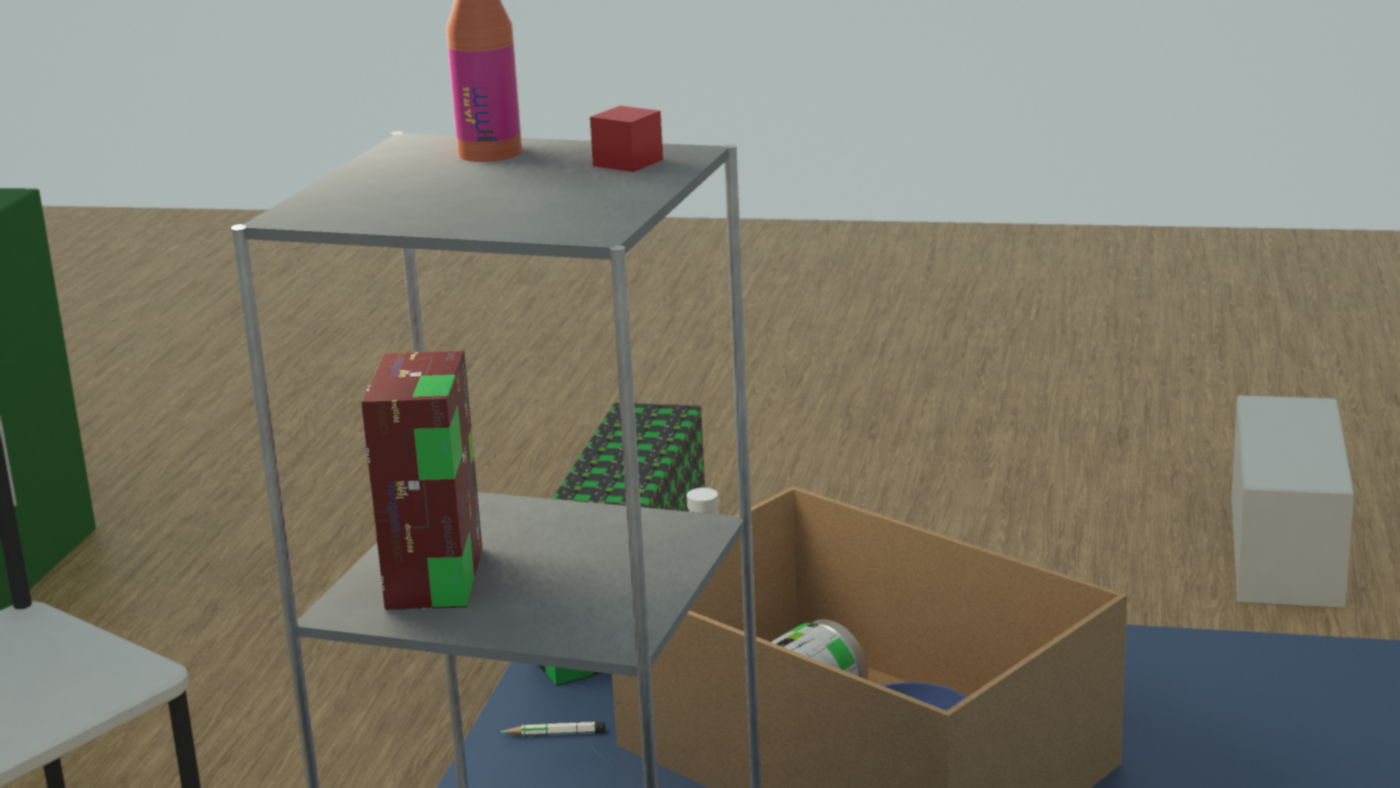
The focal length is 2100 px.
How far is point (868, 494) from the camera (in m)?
4.63
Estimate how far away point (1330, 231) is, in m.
6.22
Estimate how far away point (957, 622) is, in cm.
195.8
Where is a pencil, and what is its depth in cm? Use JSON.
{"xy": [557, 729], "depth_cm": 196.6}
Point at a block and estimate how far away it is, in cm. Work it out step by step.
Pixel: (626, 138)
Opposite edges: (591, 138), (661, 138)
Apparent span = 661 - 591 = 70 px
Physical span ≈ 5.0 cm
Distance from the camera = focal length · physical span / apparent span = 2100 · 5.0 / 70 = 150.0 cm
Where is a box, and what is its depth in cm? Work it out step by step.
Pixel: (423, 479)
Opposite edges: (410, 353), (434, 607)
Apparent span = √((434 - 410)² + (607 - 353)²) = 255 px
Physical span ≈ 18.9 cm
Distance from the camera = focal length · physical span / apparent span = 2100 · 18.9 / 255 = 155.6 cm
